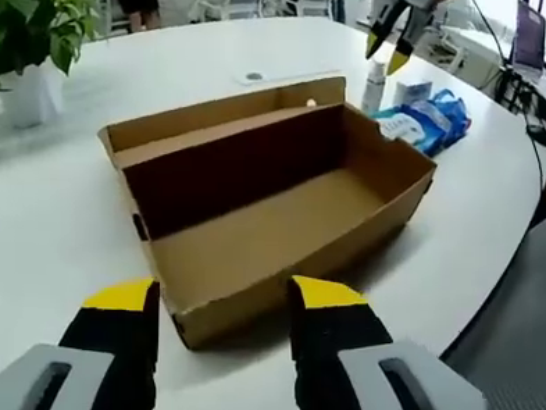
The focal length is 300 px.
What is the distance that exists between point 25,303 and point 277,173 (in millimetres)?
334

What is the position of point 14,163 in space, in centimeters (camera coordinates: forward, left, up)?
(34.5, 42.4, 4.9)

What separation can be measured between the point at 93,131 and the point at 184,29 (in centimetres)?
68.8

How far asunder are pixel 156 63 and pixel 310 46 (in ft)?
1.551

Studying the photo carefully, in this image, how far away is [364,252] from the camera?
292 millimetres

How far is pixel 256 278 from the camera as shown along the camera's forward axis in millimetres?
285

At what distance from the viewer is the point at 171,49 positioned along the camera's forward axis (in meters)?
0.732

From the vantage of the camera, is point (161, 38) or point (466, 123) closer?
point (466, 123)

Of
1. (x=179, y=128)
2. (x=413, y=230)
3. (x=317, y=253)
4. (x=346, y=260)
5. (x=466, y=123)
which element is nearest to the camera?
(x=317, y=253)

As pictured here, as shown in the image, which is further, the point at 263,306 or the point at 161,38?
the point at 161,38

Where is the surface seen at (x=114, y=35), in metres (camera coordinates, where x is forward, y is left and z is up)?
(2.424, 1.669, 1.784)

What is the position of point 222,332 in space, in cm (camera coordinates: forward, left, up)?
(22.7, 3.7, -10.8)

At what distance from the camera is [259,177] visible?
0.351m

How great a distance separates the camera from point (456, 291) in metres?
0.287

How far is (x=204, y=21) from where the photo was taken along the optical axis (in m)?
2.395

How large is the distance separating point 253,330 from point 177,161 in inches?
6.91

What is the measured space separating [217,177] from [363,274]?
7.49 inches

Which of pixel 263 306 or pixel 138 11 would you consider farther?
pixel 138 11

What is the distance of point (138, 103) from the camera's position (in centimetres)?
49.6

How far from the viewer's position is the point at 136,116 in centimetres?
46.6

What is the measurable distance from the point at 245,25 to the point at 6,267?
1078 millimetres

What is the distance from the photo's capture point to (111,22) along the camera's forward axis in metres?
2.312

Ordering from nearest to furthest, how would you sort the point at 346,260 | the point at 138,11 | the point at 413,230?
the point at 346,260, the point at 413,230, the point at 138,11
